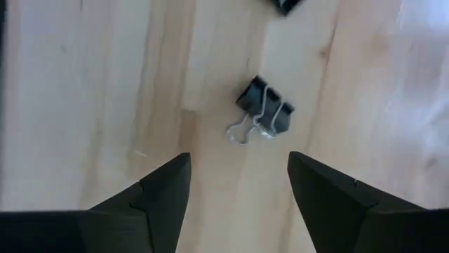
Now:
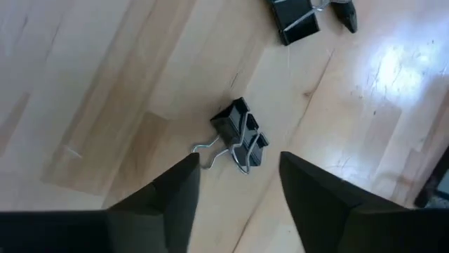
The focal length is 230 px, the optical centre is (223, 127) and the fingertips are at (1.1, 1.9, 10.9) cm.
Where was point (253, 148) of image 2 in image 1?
[276, 116]
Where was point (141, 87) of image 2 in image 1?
[173, 91]
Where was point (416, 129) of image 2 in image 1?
out of view
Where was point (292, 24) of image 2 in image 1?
out of view
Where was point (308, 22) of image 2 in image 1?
out of view
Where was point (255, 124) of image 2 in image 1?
[277, 95]
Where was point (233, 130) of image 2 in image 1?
[256, 105]
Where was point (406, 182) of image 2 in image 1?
out of view
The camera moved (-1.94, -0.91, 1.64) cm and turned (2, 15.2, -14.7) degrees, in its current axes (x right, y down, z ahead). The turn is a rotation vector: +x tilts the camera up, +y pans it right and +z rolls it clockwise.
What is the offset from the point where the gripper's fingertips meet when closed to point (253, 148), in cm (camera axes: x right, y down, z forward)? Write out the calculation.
In image 1: (276, 116)
Lens distortion: small
Corrected for the turn = (276, 116) rotated by (-2, -15.2, 14.7) degrees = (215, 130)
Parallax in x = 215 - 253 = -38 px
Pixels from centre = 215 - 223 = -8 px
Depth = (focal length × move right - pixels from centre × move ahead) / parallax = (230 × (-1.94) - (-8) × 1.64) / (-38) = (-446.2 - (-13.12)) / (-38) = -433.08 / (-38) = 11.4 cm
Right of the camera = (x - centre x) × depth / focal length = (253 - 223) × 11.4 / 230 = 1.5 cm
Down from the camera = (y - centre y) × depth / focal length = (148 - 127) × 11.4 / 230 = 1.0 cm
Offset = (right, down, depth) - fingertips = (1.5, 1.0, 11.4) - (1.1, 1.9, 10.9) = (0.4, -0.9, 0.5) cm
Between the fingers? maybe
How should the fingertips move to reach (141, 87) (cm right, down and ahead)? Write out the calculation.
In image 1: (173, 91)
Lens distortion: small
Corrected for the turn = (173, 91) rotated by (-2, -15.2, 14.7) degrees = (116, 75)
Parallax in x = 116 - 141 = -25 px
Pixels from centre = 116 - 223 = -107 px
Depth = (focal length × move right - pixels from centre × move ahead) / parallax = (230 × (-1.94) - (-107) × 1.64) / (-25) = (-446.2 - (-175.48)) / (-25) = -270.72 / (-25) = 10.8 cm
Right of the camera = (x - centre x) × depth / focal length = (141 - 223) × 10.8 / 230 = -3.9 cm
Down from the camera = (y - centre y) × depth / focal length = (87 - 127) × 10.8 / 230 = -1.9 cm
Offset = (right, down, depth) - fingertips = (-3.9, -1.9, 10.8) - (1.1, 1.9, 10.9) = (-5.0, -3.8, -0.1) cm
Between the fingers? no
